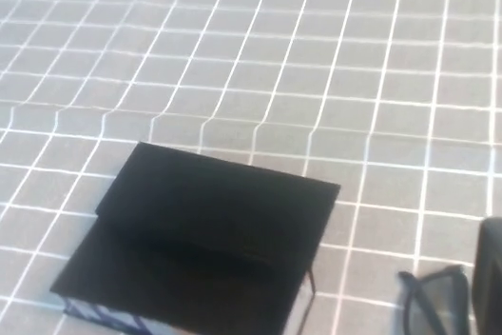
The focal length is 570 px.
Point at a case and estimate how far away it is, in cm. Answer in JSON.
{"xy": [201, 241], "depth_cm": 40.3}
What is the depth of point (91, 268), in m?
0.399
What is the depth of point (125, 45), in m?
0.619
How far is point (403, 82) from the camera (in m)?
0.533
